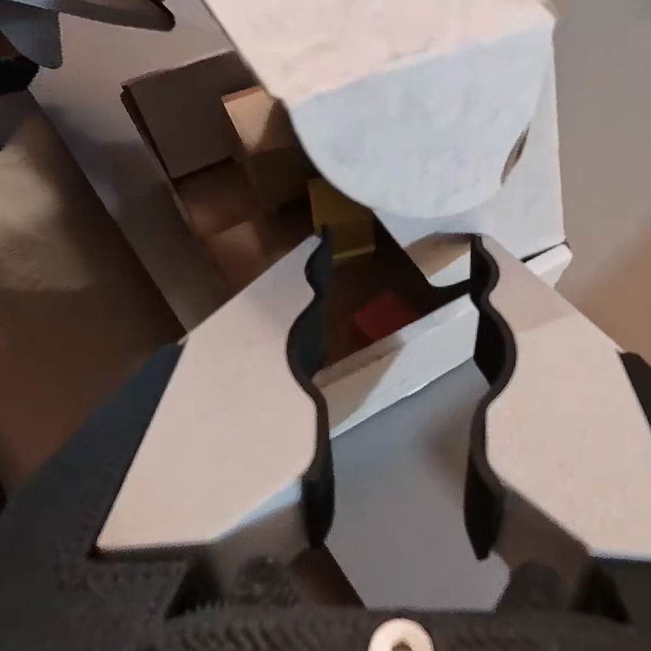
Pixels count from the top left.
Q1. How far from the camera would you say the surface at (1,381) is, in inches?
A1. I'd estimate 12.0 in.

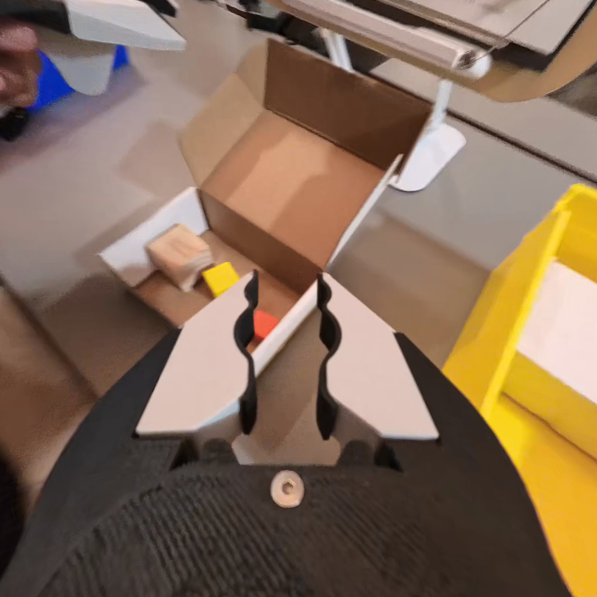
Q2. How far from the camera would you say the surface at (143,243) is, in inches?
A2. I'd estimate 9.4 in.

